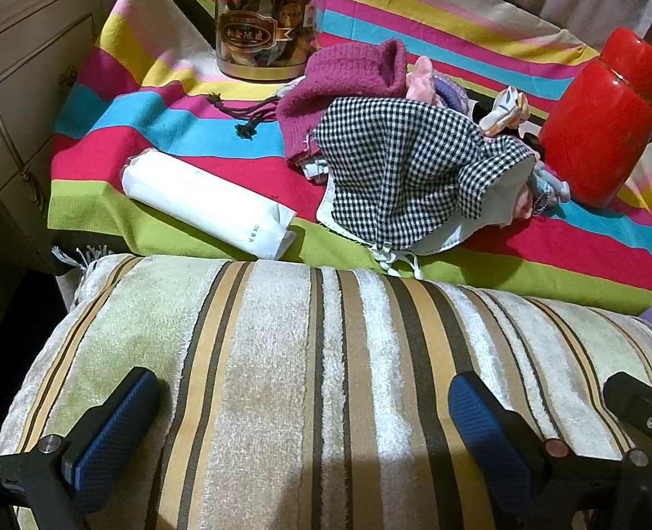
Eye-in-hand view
Q1. Estimate how far from the lens the checked hat near <405, 169> is. (Unit: mm)
A1. 199 millimetres

Q2. Estimate how far from the lens the white packet near <208, 203> is. (Unit: mm)
A2. 214 millimetres

Q3. Estimate how far from the lens the maroon knit near <344, 85> is. (Unit: mm)
A3. 259 millimetres

Q4. Estimate how far from the lens point <570, 307> is. (Unit: mm)
A4. 174 millimetres

Q5. Estimate how far from the lens point <359, 475> is. (Unit: mm)
A5. 85 millimetres

Q6. Estimate how far from the lens point <195, 158> is. (Unit: mm)
A6. 281 millimetres

